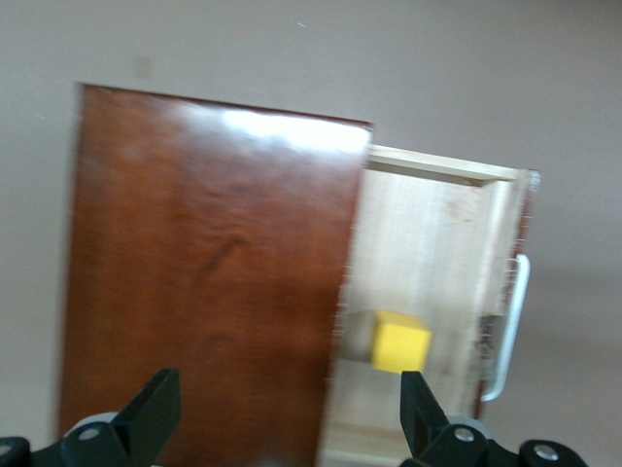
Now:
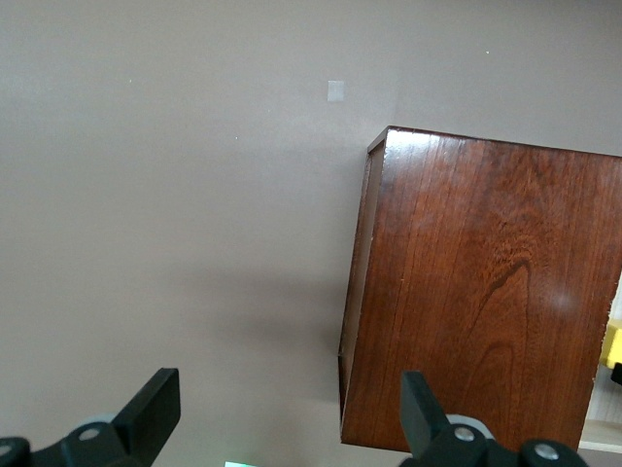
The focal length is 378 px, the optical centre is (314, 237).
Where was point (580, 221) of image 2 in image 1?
[300, 192]
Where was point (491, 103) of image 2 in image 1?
[310, 78]
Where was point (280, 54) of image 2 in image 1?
[86, 28]
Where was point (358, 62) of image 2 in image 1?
[167, 36]
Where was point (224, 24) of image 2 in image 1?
out of view
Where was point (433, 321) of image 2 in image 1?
[144, 307]
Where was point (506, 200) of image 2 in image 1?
[214, 168]
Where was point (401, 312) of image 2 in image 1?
[109, 297]
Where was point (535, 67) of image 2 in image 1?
[356, 38]
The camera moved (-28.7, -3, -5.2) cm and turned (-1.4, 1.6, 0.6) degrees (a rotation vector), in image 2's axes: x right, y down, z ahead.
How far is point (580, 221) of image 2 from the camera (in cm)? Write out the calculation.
In image 1: (300, 192)
Lens distortion: small
With the camera's turn undone = (300, 192) rotated by (1.4, -1.6, -0.6) degrees = (289, 183)
Parallax in x = 289 − 580 = -291 px
Pixels from centre = 289 − 314 = -25 px
Depth = (focal length × move right − pixels from centre × move ahead) ÷ parallax = (378 × (-28.7) − (-25) × (-5.2)) ÷ (-291) = (-10848.6 − 130) ÷ (-291) = -10978.6 ÷ (-291) = 37.7 cm
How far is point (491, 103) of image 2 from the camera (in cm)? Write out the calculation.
In image 1: (310, 78)
Lens distortion: small
With the camera's turn undone = (310, 78) rotated by (1.4, -1.6, -0.6) degrees = (298, 67)
Parallax in x = 298 − 491 = -193 px
Pixels from centre = 298 − 314 = -16 px
Depth = (focal length × move right − pixels from centre × move ahead) ÷ parallax = (378 × (-28.7) − (-16) × (-5.2)) ÷ (-193) = (-10848.6 − 83.2) ÷ (-193) = -10931.8 ÷ (-193) = 56.6 cm
